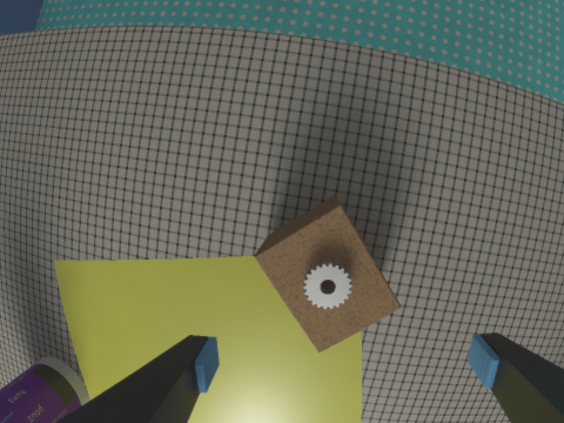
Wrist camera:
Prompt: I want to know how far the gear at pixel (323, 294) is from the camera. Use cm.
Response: Measured from the camera, the gear at pixel (323, 294) is 17.6 centimeters away.

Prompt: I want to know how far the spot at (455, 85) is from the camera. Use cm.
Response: Measured from the camera, the spot at (455, 85) is 22.1 centimeters away.

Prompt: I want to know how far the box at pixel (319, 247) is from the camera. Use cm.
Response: Measured from the camera, the box at pixel (319, 247) is 18.2 centimeters away.

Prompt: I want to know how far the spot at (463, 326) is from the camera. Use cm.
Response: Measured from the camera, the spot at (463, 326) is 24.1 centimeters away.

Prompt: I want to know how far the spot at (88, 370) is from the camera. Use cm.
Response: Measured from the camera, the spot at (88, 370) is 27.8 centimeters away.

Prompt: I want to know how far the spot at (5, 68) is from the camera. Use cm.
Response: Measured from the camera, the spot at (5, 68) is 25.3 centimeters away.

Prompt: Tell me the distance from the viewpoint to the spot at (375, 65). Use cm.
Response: The picture puts the spot at (375, 65) at a depth of 22.5 centimeters.

